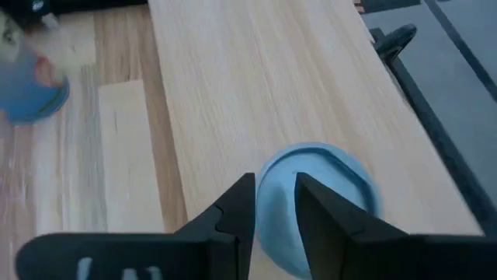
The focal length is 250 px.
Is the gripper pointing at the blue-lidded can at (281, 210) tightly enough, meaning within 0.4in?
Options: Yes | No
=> No
